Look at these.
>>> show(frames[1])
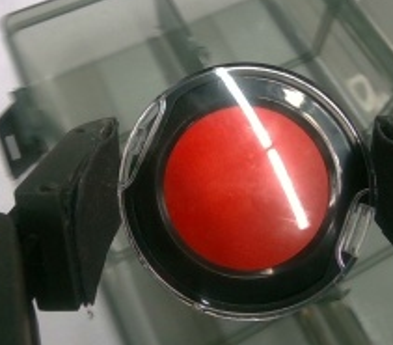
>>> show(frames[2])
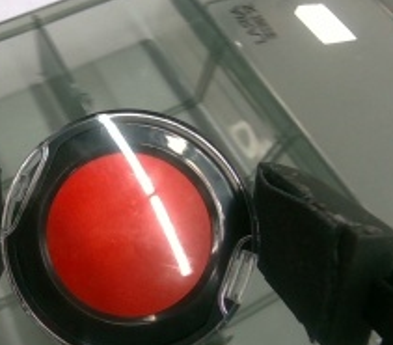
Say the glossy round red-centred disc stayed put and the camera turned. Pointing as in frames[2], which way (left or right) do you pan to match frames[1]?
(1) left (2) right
1
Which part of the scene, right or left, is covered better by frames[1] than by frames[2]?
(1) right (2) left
2
